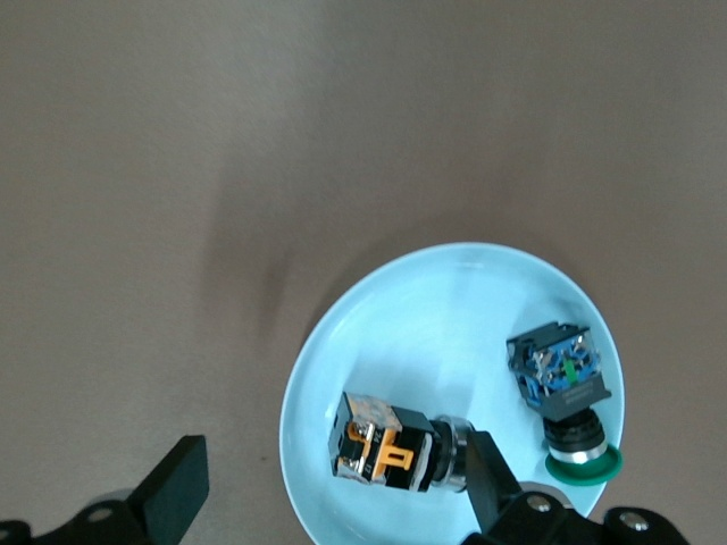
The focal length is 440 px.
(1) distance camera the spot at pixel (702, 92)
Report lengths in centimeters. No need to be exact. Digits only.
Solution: 26
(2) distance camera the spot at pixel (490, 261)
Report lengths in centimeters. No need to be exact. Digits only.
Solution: 22
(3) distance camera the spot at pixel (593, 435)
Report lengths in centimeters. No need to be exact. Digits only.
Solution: 22
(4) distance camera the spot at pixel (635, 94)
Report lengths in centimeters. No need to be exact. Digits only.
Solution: 25
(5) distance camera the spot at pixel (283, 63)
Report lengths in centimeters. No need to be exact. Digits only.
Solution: 21
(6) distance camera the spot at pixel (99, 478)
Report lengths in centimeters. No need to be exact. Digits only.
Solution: 21
